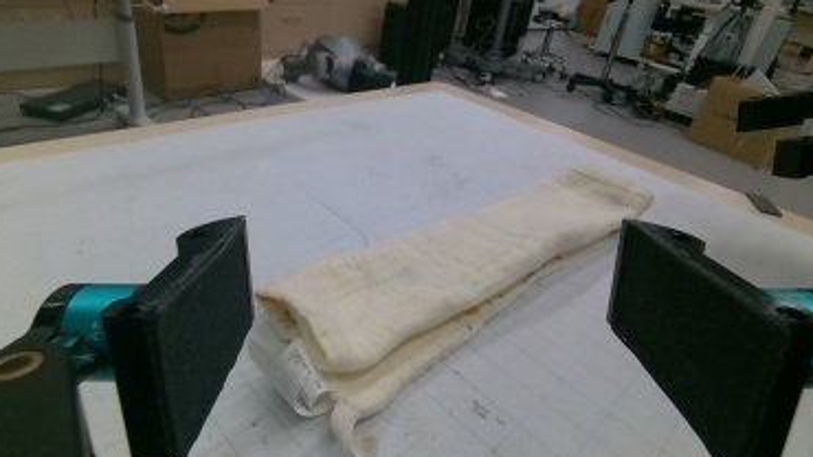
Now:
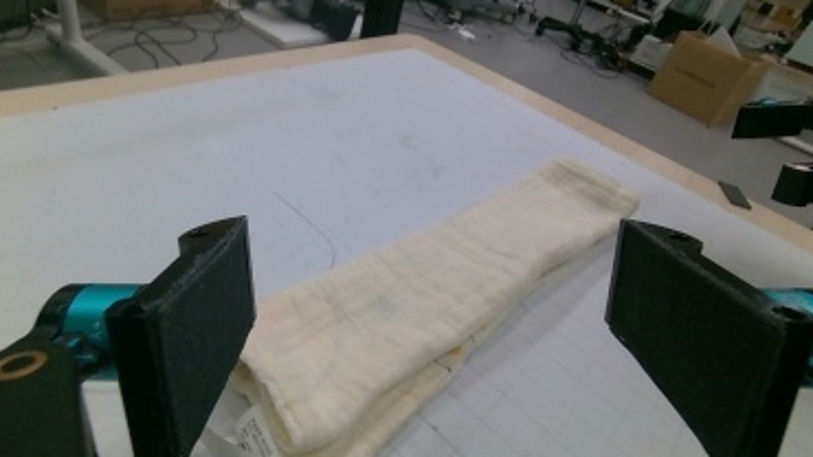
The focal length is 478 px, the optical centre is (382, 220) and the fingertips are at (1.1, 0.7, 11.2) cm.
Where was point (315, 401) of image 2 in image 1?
[348, 338]
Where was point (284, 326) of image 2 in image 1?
[322, 285]
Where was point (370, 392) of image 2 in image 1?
[395, 332]
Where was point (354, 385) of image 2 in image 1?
[382, 328]
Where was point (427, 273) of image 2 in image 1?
[448, 251]
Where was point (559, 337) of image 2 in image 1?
[575, 309]
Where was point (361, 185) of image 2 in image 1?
[391, 193]
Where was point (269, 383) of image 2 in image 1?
[308, 316]
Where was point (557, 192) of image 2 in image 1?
[572, 193]
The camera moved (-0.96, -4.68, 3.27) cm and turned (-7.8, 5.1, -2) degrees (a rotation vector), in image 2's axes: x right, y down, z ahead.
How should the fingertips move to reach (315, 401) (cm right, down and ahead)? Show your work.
Same point in image 1: (348, 338)
Lens distortion: small
Corrected for the turn = (348, 338) rotated by (7.8, -5.1, 2) degrees = (303, 270)
Shift in y = 270 - 401 = -131 px
Pixels from centre = 270 - 220 = 50 px
Depth = (focal length · move down - pixels from centre · move ahead) / shift = (478 · (-4.68) - 50 · 3.27) / (-131) = (-2237.04 - 163.5) / (-131) = -2400.54 / (-131) = 18.3 cm
Right of the camera = (x - centre x) · depth / focal length = (315 - 382) · 18.3 / 478 = -2.6 cm
Down from the camera = (y - centre y) · depth / focal length = (401 - 220) · 18.3 / 478 = 6.9 cm
From the fingertips = (right, down, depth) - fingertips = (-2.6, 6.9, 18.3) - (1.1, 0.7, 11.2) = (-3.7, 6.2, 7.1) cm
Between the fingers? no
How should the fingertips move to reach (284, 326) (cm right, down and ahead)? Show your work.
Same point in image 1: (322, 285)
Lens distortion: small
Corrected for the turn = (322, 285) rotated by (7.8, -5.1, 2) degrees = (278, 217)
Shift in y = 217 - 326 = -109 px
Pixels from centre = 217 - 220 = -3 px
Depth = (focal length · move down - pixels from centre · move ahead) / shift = (478 · (-4.68) - (-3) · 3.27) / (-109) = (-2237.04 - (-9.81)) / (-109) = -2227.23 / (-109) = 20.4 cm
Right of the camera = (x - centre x) · depth / focal length = (284 - 382) · 20.4 / 478 = -4.2 cm
Down from the camera = (y - centre y) · depth / focal length = (326 - 220) · 20.4 / 478 = 4.5 cm
From the fingertips = (right, down, depth) - fingertips = (-4.2, 4.5, 20.4) - (1.1, 0.7, 11.2) = (-5.3, 3.8, 9.2) cm
Between the fingers? no
